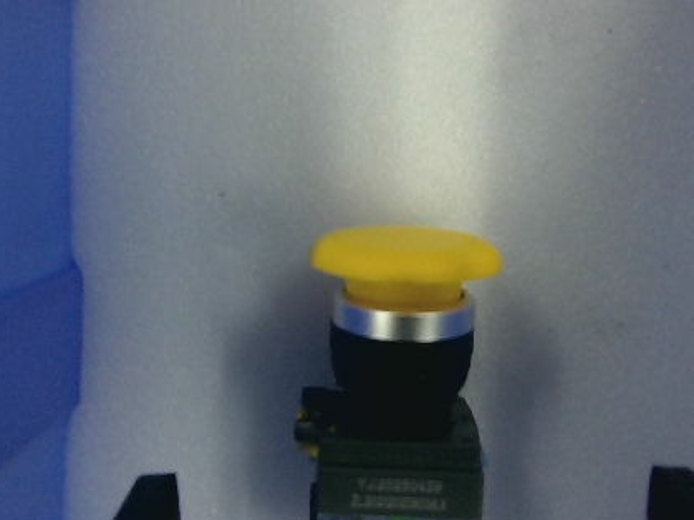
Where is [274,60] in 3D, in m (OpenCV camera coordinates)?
(-0.017, -0.045, 0.172)

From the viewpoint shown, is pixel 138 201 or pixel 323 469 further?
pixel 138 201

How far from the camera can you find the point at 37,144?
0.511 feet

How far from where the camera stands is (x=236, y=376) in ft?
0.598

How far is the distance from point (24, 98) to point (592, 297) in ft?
0.425

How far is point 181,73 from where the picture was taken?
17.3 cm

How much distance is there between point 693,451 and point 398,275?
0.091 meters

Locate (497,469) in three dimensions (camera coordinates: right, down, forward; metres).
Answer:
(0.036, 0.049, 0.184)

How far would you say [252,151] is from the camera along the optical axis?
0.175m

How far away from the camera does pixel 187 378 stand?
0.598ft

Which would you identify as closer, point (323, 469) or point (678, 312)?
point (323, 469)

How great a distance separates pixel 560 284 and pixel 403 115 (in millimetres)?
53

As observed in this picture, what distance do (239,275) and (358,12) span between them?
0.218 ft

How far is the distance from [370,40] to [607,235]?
71 mm

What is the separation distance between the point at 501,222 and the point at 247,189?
5.9 cm

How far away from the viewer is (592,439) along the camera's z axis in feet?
0.598

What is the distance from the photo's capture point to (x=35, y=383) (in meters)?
0.158

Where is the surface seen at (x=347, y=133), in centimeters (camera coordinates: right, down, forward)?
(0.0, -2.9, 17.4)

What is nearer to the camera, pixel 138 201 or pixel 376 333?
pixel 376 333

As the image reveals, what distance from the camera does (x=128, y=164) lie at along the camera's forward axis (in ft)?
0.575

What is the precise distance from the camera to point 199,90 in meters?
0.173
